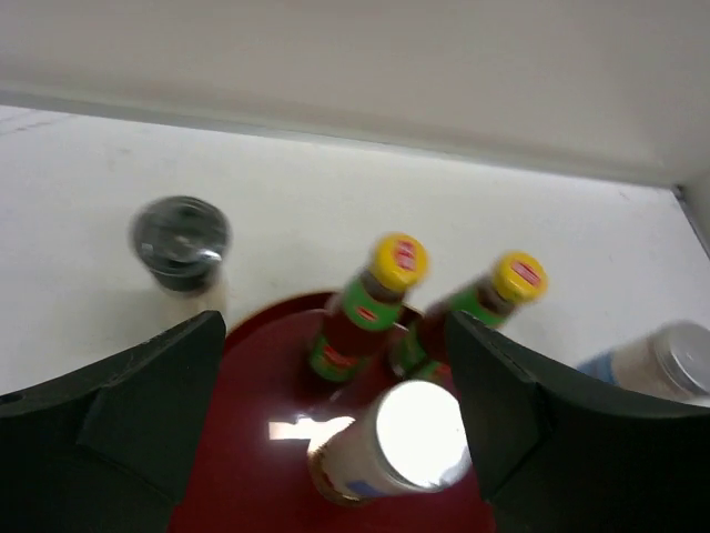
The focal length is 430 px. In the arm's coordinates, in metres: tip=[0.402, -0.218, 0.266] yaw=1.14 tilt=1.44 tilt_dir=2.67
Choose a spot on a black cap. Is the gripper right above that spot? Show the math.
Black cap: pixel (181, 232)
Spot straight below the gripper: (258, 445)
Error right in the picture ≈ -0.075 m
Error up in the picture ≈ 0.109 m
Picture right, in the arm's axes = (cos(yaw), sin(yaw)) = (cos(1.14), sin(1.14)) = (0.418, 0.909)
Picture up, in the arm's axes = (-sin(yaw), cos(yaw)) = (-0.909, 0.418)
Move = error right * picture right + error up * picture up = -0.075 * (0.418, 0.909) + 0.109 * (-0.909, 0.418) = (-0.130, -0.023) m
Target = tip + move = (0.402, -0.218) + (-0.130, -0.023) = (0.272, -0.241) m
Distance to move = sqrt((-0.130)^2 + (-0.023)^2) = 0.132 m
Lined up (within 0.02 m)? 0.132 >= 0.02, so no
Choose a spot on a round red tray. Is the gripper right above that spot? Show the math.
Round red tray: pixel (250, 480)
Spot straight below the gripper: (258, 445)
Error right in the picture ≈ -0.004 m
Error up in the picture ≈ -0.026 m
Picture right, in the arm's axes = (cos(yaw), sin(yaw)) = (cos(1.14), sin(1.14)) = (0.418, 0.909)
Picture up, in the arm's axes = (-sin(yaw), cos(yaw)) = (-0.909, 0.418)
Move = error right * picture right + error up * picture up = -0.004 * (0.418, 0.909) + (-0.026) * (-0.909, 0.418) = (0.022, -0.015) m
Target = tip + move = (0.402, -0.218) + (0.022, -0.015) = (0.424, -0.233) m
Distance to move = sqrt(0.022^2 + (-0.015)^2) = 0.027 m
Lined up (within 0.02 m)? 0.027 >= 0.02, so no
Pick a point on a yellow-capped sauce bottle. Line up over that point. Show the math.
Yellow-capped sauce bottle: pixel (361, 317)
Spot straight below the gripper: (258, 445)
Error right in the picture ≈ 0.045 m
Error up in the picture ≈ 0.058 m
Picture right, in the arm's axes = (cos(yaw), sin(yaw)) = (cos(1.14), sin(1.14)) = (0.418, 0.909)
Picture up, in the arm's axes = (-sin(yaw), cos(yaw)) = (-0.909, 0.418)
Move = error right * picture right + error up * picture up = 0.045 * (0.418, 0.909) + 0.058 * (-0.909, 0.418) = (-0.034, 0.065) m
Target = tip + move = (0.402, -0.218) + (-0.034, 0.065) = (0.368, -0.153) m
Distance to move = sqrt((-0.034)^2 + 0.065^2) = 0.073 m
Lined up before the move (within 0.02 m)? 0.073 >= 0.02, so no
